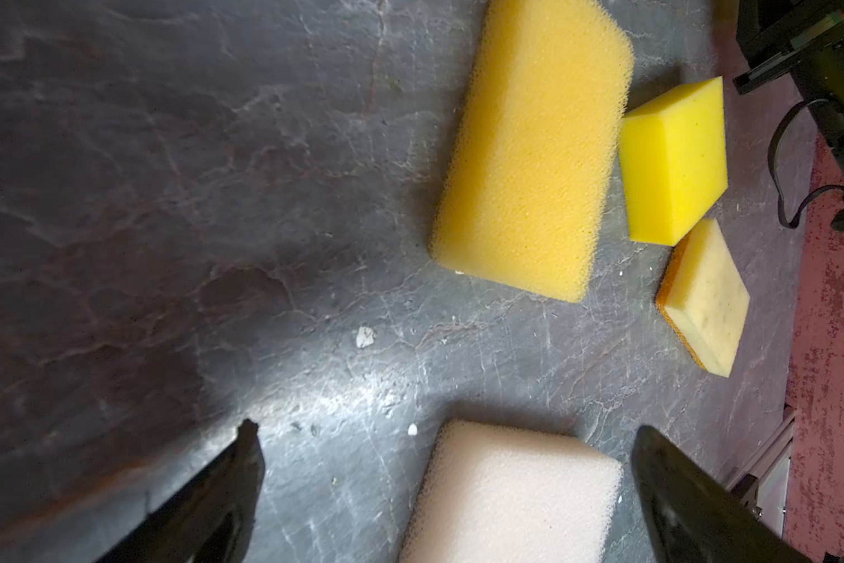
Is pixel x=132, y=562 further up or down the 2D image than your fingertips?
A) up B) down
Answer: B
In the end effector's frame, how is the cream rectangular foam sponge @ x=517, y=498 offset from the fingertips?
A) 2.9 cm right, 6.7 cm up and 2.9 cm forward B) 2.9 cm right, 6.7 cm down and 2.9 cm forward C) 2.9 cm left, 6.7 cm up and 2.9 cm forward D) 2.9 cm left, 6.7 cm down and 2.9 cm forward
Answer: B
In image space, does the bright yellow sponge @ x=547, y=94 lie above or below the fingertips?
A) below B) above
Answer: B
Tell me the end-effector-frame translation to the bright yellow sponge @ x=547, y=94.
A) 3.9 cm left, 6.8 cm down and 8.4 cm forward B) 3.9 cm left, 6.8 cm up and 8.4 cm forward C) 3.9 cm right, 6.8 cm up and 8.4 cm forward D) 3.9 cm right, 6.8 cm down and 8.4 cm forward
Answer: C
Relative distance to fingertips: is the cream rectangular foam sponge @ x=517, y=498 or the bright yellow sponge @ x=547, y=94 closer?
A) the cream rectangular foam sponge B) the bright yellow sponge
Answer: A
